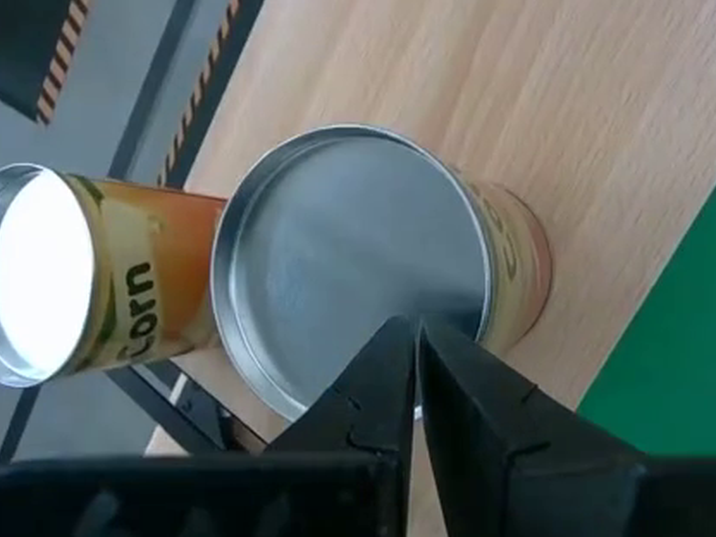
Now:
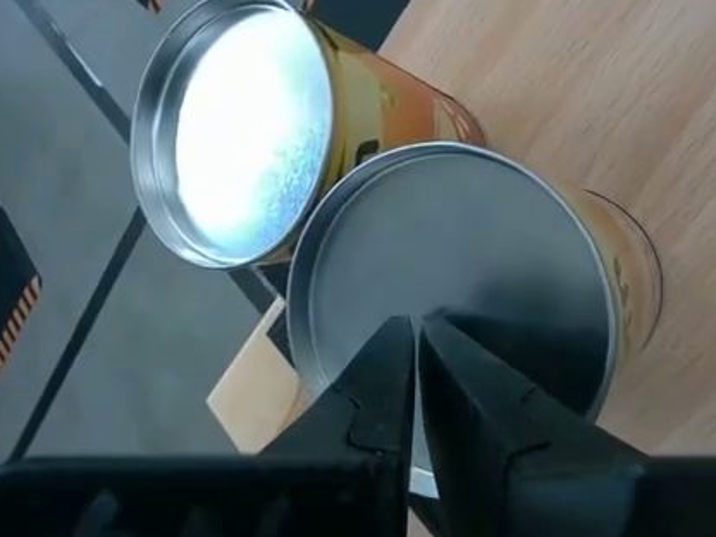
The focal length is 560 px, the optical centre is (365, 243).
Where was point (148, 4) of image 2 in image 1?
[37, 118]
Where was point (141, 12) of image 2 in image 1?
[30, 127]
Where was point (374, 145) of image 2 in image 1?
[144, 266]
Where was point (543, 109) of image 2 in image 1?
hidden
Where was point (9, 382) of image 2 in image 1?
out of view
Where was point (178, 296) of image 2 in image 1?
[103, 407]
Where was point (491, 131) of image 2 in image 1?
hidden
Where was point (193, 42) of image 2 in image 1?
out of view
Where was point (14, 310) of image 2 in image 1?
out of view
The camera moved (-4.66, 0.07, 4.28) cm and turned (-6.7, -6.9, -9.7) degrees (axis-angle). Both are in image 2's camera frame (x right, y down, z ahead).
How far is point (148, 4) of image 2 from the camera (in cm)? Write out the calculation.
Match in image 1: (37, 118)
Lens distortion: small
With the camera's turn undone = (37, 118) rotated by (6.7, 6.9, 9.7) degrees = (141, 9)
Shift in x = 141 - 148 = -7 px, too small to triangulate
Depth ~ 179.7 cm
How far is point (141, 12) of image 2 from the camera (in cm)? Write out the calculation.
Match in image 1: (30, 127)
Lens distortion: small
With the camera's turn undone = (30, 127) rotated by (6.7, 6.9, 9.7) degrees = (134, 17)
Shift in x = 134 - 141 = -7 px, too small to triangulate
Depth ~ 182.1 cm
